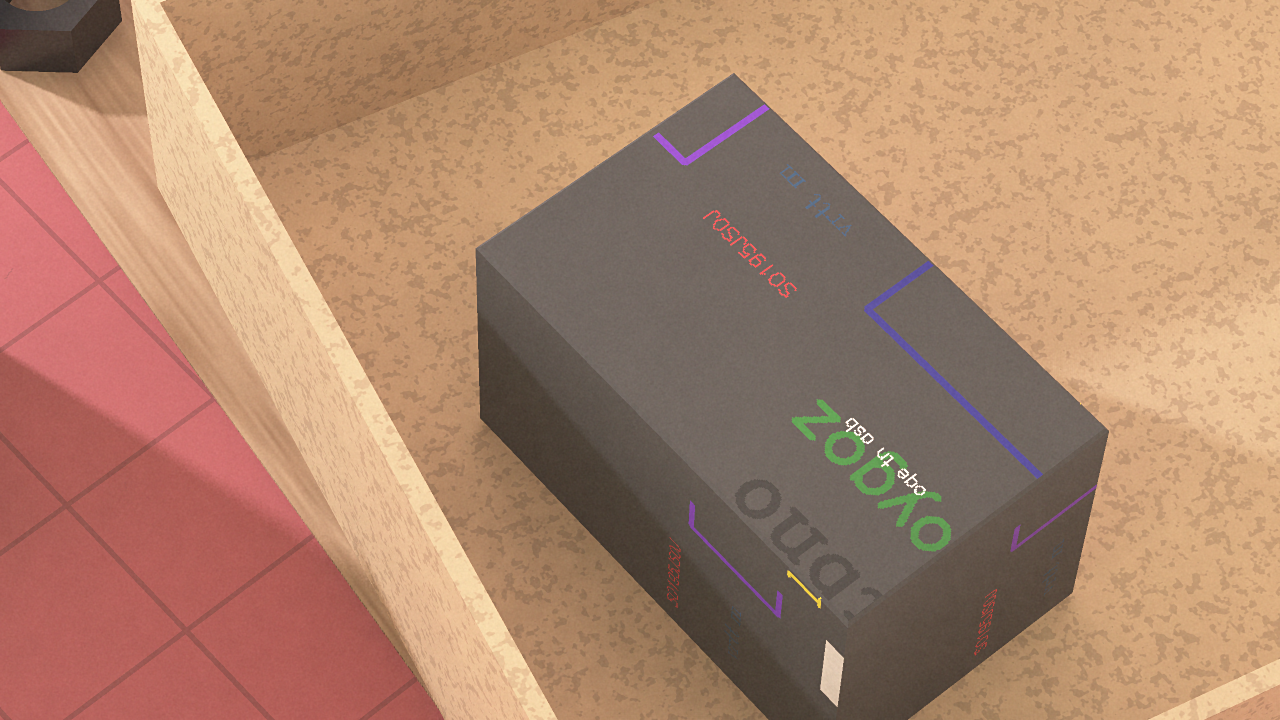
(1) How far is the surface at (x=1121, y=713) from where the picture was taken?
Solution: around 88.4 cm
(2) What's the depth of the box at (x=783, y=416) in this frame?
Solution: around 83.9 cm
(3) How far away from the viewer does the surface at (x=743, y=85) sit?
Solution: around 88.4 cm
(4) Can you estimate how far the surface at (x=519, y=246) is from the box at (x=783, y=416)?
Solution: around 6.9 cm
